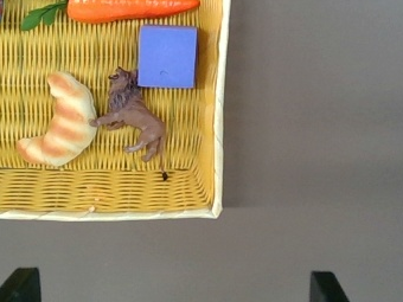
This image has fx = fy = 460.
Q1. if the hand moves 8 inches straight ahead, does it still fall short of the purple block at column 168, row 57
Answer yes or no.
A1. Yes

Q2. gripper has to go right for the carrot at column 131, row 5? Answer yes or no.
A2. No

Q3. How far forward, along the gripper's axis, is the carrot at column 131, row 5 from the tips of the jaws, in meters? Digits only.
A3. 0.357

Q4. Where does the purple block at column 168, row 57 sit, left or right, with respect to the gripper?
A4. left

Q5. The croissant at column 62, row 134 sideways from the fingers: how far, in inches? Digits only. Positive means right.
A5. -6.1

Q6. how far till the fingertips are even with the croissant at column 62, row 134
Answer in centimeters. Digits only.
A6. 36.3

